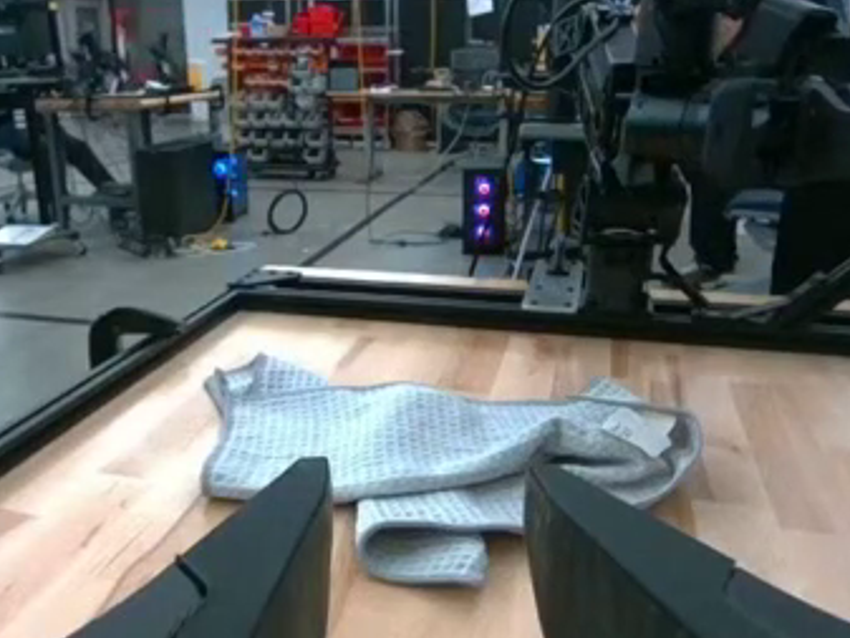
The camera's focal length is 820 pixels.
### What distance is the cloth near (430, 450) from the robot's fingertips, in cm?
37

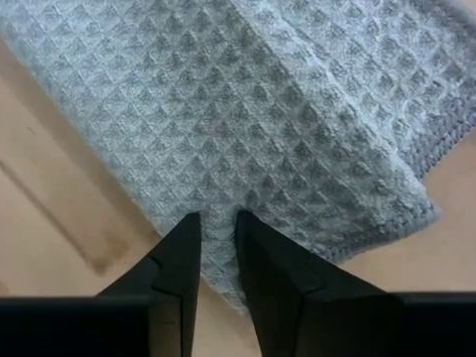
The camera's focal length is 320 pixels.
### What distance is the waffle-textured cloth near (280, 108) from the robot's fingertips, in cm?
4

